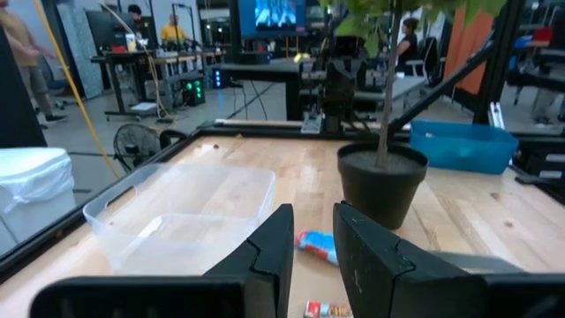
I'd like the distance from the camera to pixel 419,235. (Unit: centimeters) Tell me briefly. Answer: The z-distance from the camera to pixel 419,235 is 39.6 cm.
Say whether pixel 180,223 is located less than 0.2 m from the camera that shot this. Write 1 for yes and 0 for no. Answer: 0
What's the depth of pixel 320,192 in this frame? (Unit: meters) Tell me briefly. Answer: In this image, the depth of pixel 320,192 is roughly 0.510 m.
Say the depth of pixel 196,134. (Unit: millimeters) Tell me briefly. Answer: The camera is separated from pixel 196,134 by 778 mm.
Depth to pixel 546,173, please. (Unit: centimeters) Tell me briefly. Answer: The camera is separated from pixel 546,173 by 61.7 cm.
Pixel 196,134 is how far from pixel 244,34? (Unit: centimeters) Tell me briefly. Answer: The straight-line distance between pixel 244,34 and pixel 196,134 is 67.7 cm.
